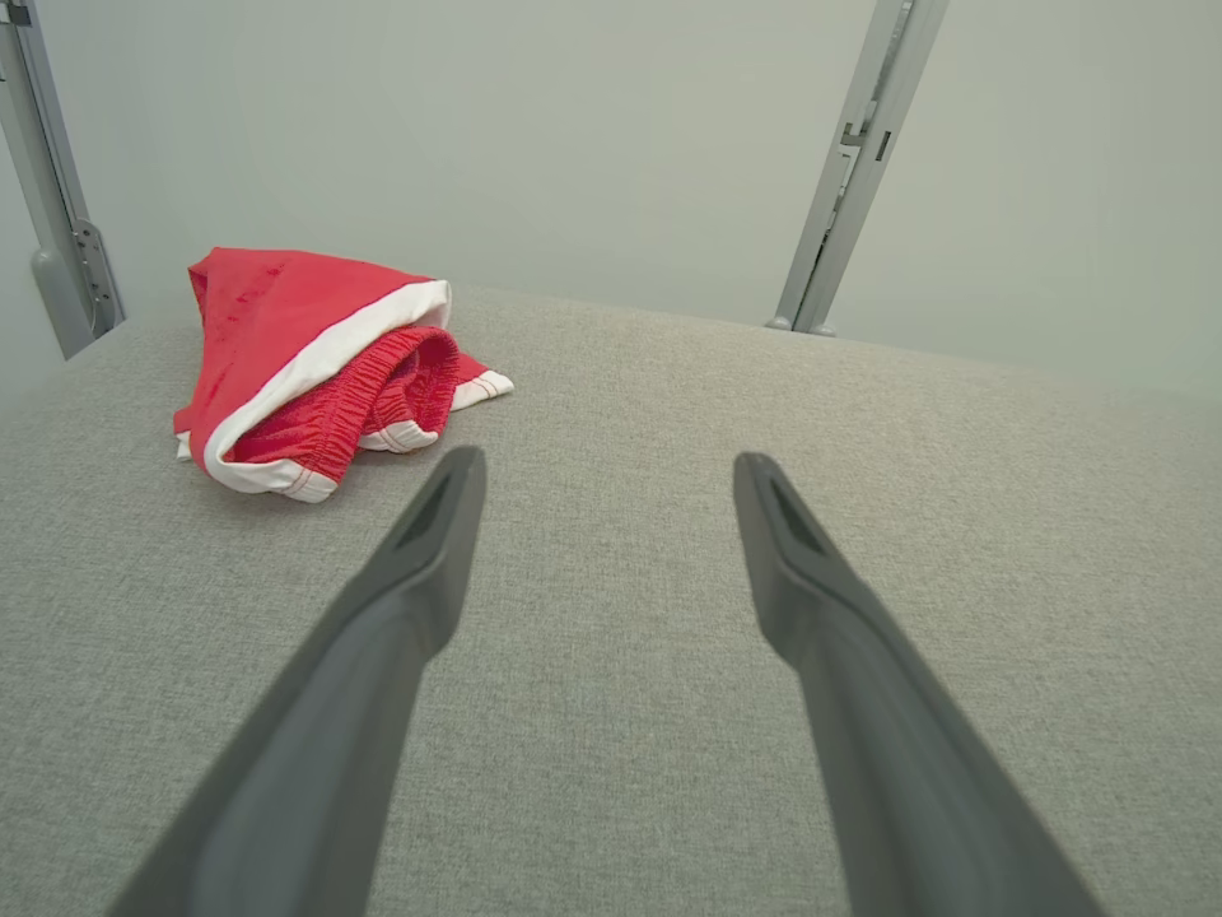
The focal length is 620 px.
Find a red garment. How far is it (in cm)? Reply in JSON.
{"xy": [339, 373], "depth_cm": 29.4}
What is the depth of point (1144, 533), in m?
0.353
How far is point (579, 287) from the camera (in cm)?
87.0
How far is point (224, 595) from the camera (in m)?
0.244
